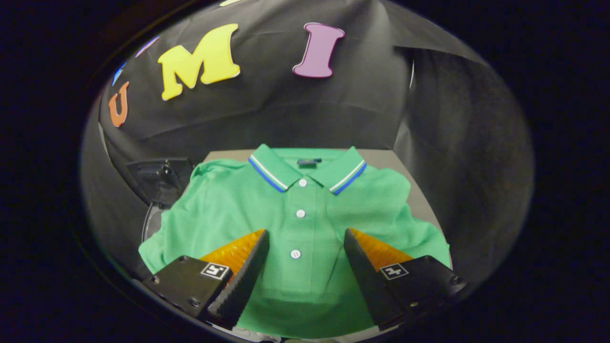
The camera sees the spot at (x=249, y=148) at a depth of 0.642 metres.
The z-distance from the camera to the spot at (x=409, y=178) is 0.218 metres.
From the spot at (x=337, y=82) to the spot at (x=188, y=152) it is 0.751 metres.
